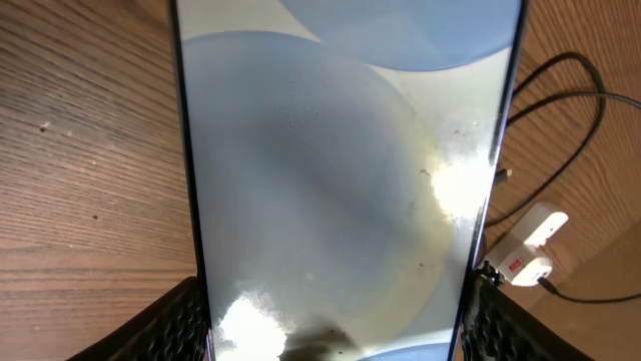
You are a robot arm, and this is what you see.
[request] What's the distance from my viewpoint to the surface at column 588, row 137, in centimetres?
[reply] approx. 36.9 cm
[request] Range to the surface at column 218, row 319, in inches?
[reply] approx. 3.7 in
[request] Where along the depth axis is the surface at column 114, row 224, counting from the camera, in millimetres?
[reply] approx. 204 mm
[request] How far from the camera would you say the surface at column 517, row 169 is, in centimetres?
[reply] approx. 35.2 cm
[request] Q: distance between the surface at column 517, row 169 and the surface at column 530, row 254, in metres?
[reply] approx. 0.133 m
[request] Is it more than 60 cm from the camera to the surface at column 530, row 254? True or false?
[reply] false
